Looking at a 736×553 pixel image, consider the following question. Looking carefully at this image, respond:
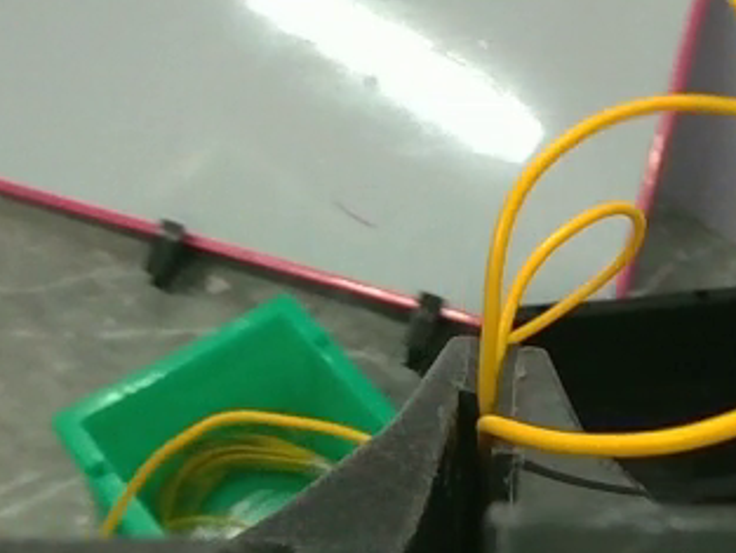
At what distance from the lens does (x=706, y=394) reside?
574 mm

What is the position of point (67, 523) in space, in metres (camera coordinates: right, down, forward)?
(-0.139, 0.116, 0.514)

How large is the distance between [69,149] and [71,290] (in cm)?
8.4

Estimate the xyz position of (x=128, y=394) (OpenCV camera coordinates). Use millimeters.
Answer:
(-102, 51, 470)

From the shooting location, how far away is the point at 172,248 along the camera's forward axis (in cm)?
58.9

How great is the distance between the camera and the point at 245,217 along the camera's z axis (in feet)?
1.95

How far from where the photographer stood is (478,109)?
1.853 feet

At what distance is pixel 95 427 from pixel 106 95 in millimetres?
232

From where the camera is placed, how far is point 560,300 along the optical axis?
0.54 m

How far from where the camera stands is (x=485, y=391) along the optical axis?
119mm

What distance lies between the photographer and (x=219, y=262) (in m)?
0.62

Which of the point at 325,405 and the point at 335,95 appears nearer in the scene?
the point at 325,405

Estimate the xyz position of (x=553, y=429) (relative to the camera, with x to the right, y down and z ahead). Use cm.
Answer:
(1.9, 1.6, 10.5)

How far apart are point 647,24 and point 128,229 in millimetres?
324

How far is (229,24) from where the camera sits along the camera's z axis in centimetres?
60.5

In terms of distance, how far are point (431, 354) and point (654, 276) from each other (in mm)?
171

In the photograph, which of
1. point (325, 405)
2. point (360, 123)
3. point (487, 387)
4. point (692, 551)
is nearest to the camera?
point (692, 551)

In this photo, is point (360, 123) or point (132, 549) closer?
point (132, 549)

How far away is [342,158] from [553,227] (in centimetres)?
12.6

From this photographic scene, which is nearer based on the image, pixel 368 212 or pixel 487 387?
pixel 487 387

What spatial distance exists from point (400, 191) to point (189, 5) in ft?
0.55

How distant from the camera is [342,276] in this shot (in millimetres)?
576

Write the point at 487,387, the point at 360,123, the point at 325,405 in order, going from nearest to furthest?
the point at 487,387
the point at 325,405
the point at 360,123
